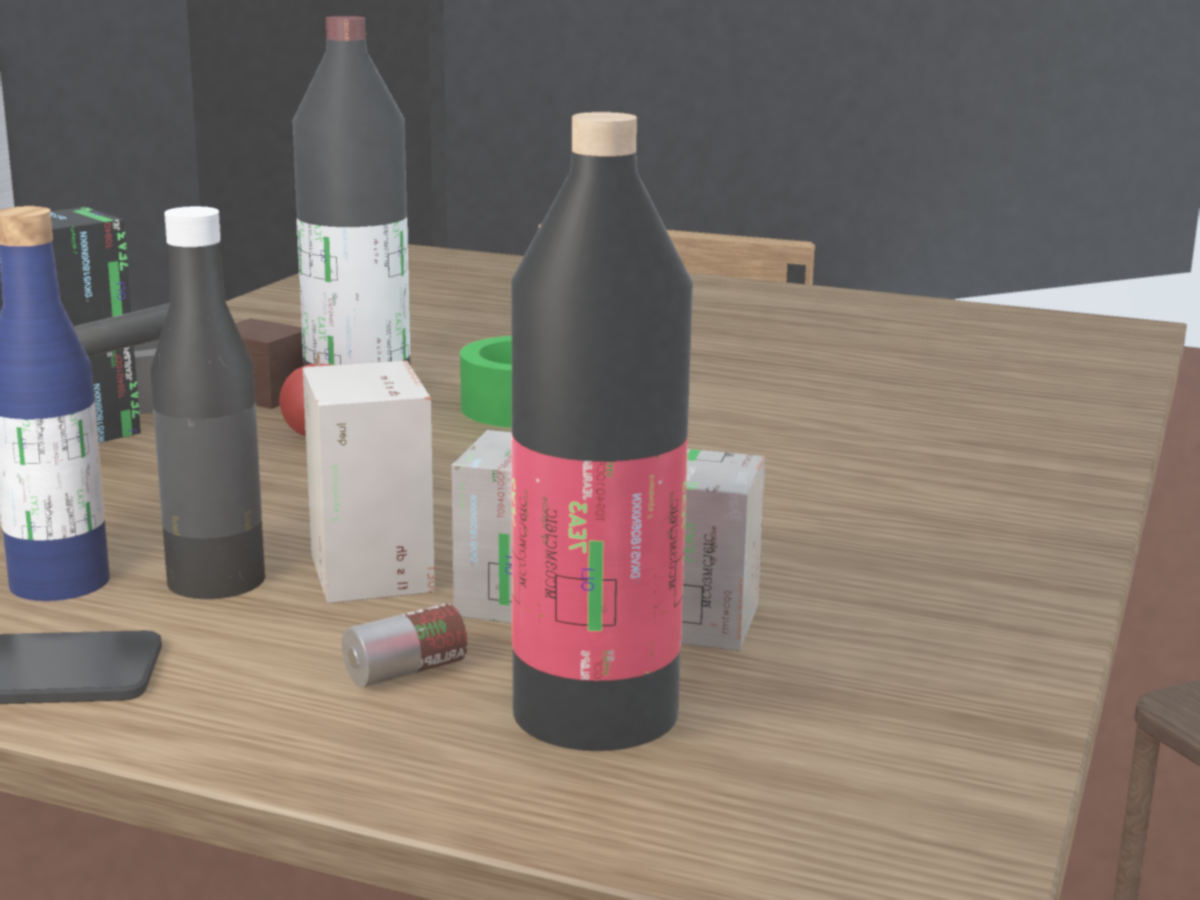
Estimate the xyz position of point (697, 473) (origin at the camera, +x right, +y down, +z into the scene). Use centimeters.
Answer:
(5.6, 1.3, 94.3)

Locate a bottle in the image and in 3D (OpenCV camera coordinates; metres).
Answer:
[46, 426], at (-0.322, -0.014, 0.963)

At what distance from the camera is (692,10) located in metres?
4.898

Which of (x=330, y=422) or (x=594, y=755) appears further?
(x=330, y=422)

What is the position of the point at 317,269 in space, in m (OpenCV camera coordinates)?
(-0.224, -0.143, 1.314)

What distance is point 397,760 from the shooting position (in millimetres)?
824

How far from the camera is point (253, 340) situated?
1349 millimetres

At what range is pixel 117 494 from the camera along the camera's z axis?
117.0 centimetres

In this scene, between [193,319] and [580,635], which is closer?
[580,635]

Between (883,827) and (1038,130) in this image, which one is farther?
(1038,130)

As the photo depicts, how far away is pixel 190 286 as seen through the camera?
954mm

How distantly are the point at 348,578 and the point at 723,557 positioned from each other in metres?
0.232

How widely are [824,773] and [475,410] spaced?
0.591m

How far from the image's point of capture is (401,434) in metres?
0.978

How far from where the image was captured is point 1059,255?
19.035 ft

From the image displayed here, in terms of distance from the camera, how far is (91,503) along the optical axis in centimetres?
99.6

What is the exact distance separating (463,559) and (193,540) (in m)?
0.165

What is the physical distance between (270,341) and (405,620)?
50.6cm
